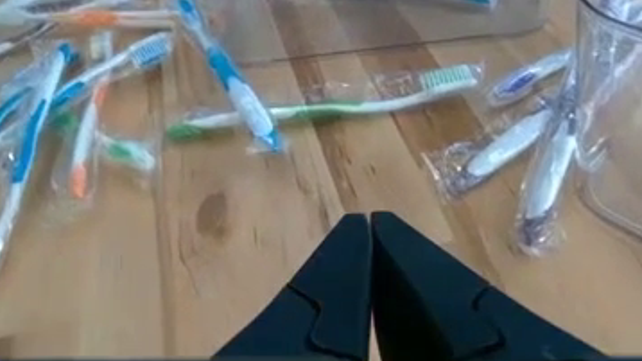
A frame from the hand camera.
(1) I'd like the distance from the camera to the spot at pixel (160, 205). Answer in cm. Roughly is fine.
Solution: 31 cm
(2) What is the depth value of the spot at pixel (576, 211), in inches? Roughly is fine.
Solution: 10 in
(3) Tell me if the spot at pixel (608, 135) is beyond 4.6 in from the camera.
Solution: yep
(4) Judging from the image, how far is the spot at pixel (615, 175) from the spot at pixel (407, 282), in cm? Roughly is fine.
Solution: 23 cm
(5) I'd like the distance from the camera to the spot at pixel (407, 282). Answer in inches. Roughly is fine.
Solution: 3 in
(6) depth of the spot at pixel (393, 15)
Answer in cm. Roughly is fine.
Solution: 40 cm
